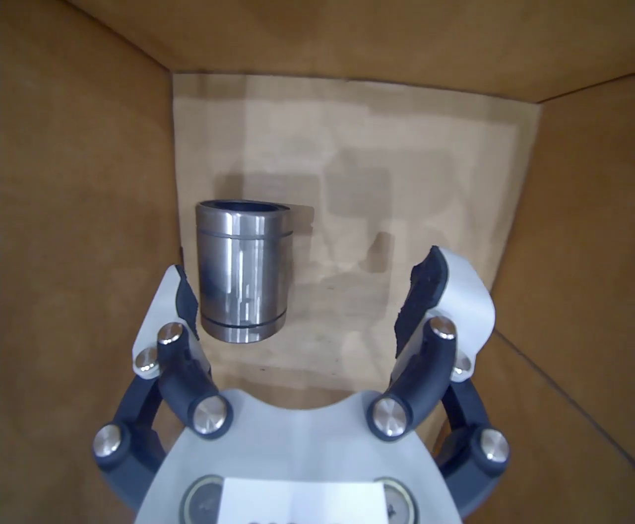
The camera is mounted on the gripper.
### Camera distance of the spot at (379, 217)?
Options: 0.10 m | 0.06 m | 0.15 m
0.15 m

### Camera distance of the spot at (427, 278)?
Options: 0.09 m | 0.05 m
0.09 m

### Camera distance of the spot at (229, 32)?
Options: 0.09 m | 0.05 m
0.09 m

